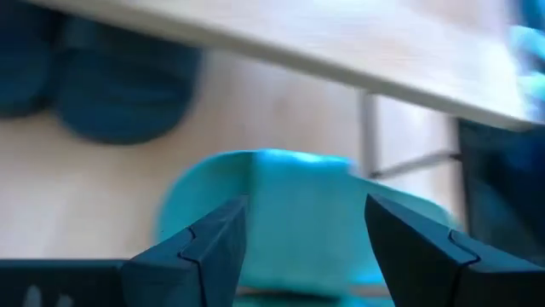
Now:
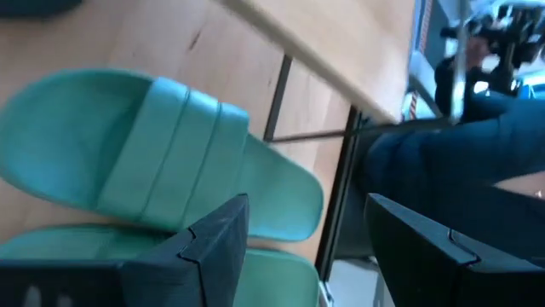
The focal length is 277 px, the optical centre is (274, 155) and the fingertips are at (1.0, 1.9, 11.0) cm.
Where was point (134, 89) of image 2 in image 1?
[242, 165]
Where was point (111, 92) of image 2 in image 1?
[227, 172]
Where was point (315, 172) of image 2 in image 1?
[434, 197]
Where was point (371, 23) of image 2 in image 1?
[449, 21]
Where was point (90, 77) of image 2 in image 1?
[209, 164]
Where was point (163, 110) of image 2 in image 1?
[272, 176]
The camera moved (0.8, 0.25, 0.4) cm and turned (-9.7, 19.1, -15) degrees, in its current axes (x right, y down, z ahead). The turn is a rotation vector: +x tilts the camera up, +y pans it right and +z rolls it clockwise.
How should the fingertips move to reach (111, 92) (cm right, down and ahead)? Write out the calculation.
Same point in image 1: (227, 172)
Lens distortion: small, but the shift is too small to rely on once the turn is undone
Depth by eye: about 17.7 cm
Right of the camera: about -10.6 cm
Down from the camera: about -4.1 cm
From the fingertips = (right, down, depth) - fingertips = (-10.6, -4.1, 17.7) - (1.0, 1.9, 11.0) = (-11.6, -6.0, 6.7) cm
Between the fingers? no
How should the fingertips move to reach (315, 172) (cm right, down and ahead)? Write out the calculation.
Same point in image 1: (434, 197)
Lens distortion: small
Without the rotation = (434, 197) rotated by (9.7, -19.1, 15) degrees = (318, 171)
Shift in x = 318 - 315 = 3 px, too small to triangulate
Depth by eye: about 32.8 cm
Right of the camera = (x - centre x) * depth / focal length = (315 - 274) * 32.8 / 277 = 4.9 cm
Down from the camera = (y - centre y) * depth / focal length = (172 - 155) * 32.8 / 277 = 2.0 cm
From the fingertips = (right, down, depth) - fingertips = (4.9, 2.0, 32.8) - (1.0, 1.9, 11.0) = (3.9, 0.1, 21.8) cm
Between the fingers? no
